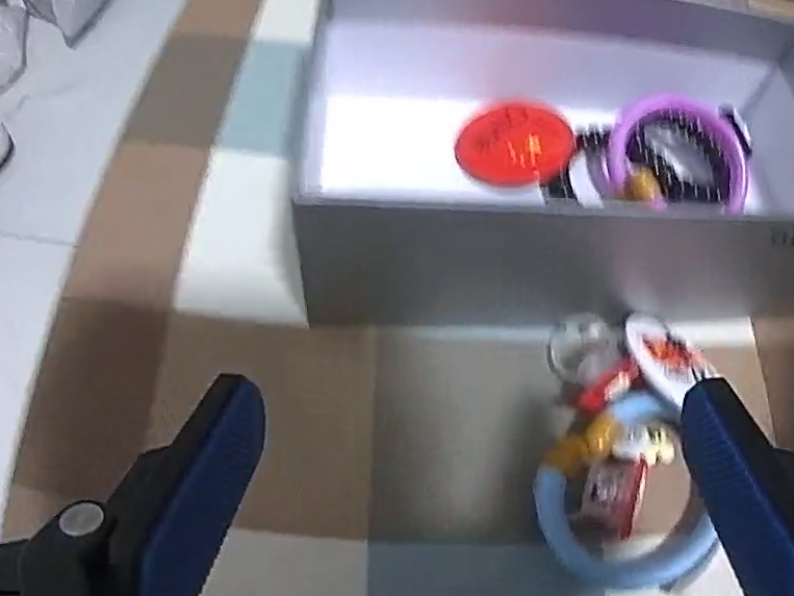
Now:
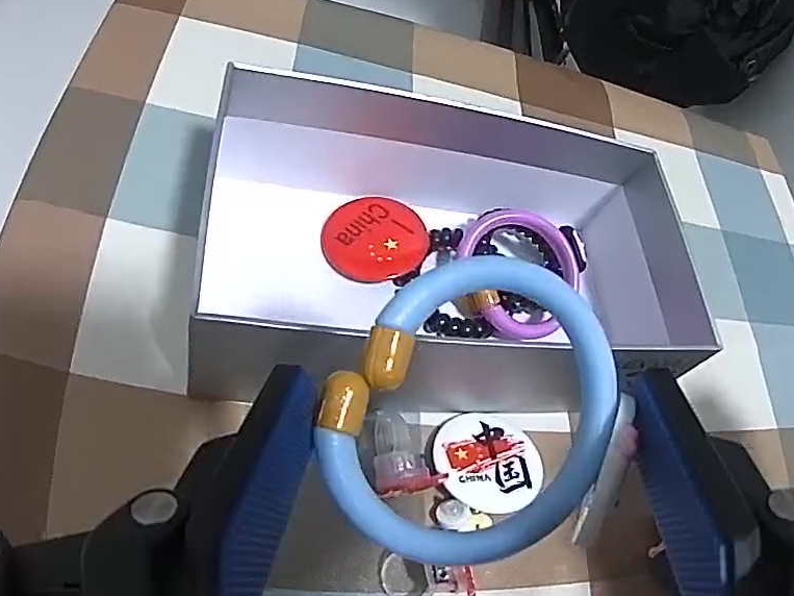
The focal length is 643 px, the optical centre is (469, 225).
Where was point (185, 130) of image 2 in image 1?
[294, 61]
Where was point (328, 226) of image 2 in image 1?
[462, 136]
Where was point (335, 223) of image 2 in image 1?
[469, 132]
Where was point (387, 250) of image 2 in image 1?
[530, 154]
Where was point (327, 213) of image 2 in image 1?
[459, 123]
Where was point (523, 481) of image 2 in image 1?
hidden
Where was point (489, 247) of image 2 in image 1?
[643, 143]
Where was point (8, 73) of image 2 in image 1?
[130, 86]
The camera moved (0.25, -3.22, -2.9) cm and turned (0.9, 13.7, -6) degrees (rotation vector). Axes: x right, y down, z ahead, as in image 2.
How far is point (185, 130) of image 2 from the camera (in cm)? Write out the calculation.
In image 1: (294, 61)
Lens distortion: too large to triangulate
Depth ≈ 25.3 cm
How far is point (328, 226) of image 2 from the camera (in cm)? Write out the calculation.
In image 1: (462, 136)
Lens distortion: small
Corrected for the turn = (462, 136) rotated by (-0.9, -13.7, 6) degrees = (315, 135)
Shift in y = 135 - 226 = -91 px
Pixels from centre = 135 - 225 = -90 px
Depth = (focal length · move down - pixels from centre · move ahead) / shift = (643 · (-3.22) - (-90) · (-2.9)) / (-91) = (-2070.46 - 261) / (-91) = -2331.46 / (-91) = 25.6 cm
